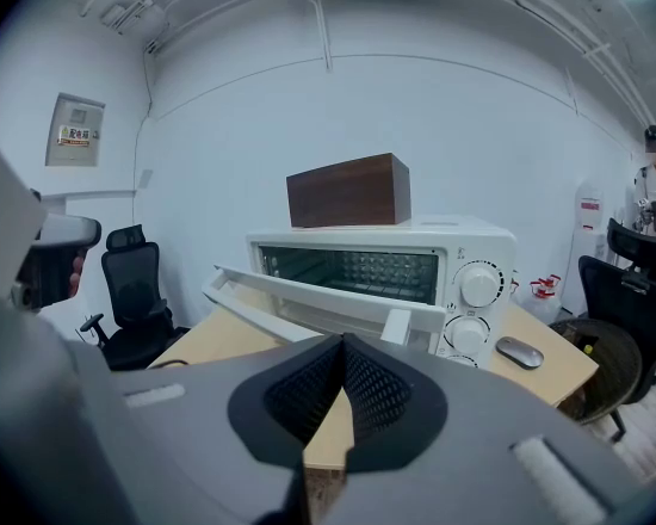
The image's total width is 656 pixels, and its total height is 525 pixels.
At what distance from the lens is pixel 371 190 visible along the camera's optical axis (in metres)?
0.23

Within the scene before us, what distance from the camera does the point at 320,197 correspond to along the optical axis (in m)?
0.28

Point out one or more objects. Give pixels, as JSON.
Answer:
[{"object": "door", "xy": [322, 306]}]

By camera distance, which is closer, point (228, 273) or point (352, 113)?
point (228, 273)

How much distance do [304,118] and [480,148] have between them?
1.14 m

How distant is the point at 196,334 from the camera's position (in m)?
0.47

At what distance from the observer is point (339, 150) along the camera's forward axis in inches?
38.43

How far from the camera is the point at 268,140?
1.02 metres

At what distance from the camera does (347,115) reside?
0.90 m

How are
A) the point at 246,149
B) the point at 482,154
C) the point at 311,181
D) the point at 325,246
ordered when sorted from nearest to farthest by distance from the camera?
the point at 325,246, the point at 311,181, the point at 482,154, the point at 246,149

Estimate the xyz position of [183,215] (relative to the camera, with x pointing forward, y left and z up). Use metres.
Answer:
(1.277, 1.219, 0.371)

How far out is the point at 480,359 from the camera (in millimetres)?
167

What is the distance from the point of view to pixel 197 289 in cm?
145.7

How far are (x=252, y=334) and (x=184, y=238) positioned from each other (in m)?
1.39

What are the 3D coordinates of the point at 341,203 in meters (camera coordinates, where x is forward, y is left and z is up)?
(0.264, -0.020, 0.090)

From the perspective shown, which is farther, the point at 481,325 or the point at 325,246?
the point at 325,246

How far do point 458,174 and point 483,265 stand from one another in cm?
108.2

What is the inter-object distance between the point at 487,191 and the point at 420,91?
0.76 metres
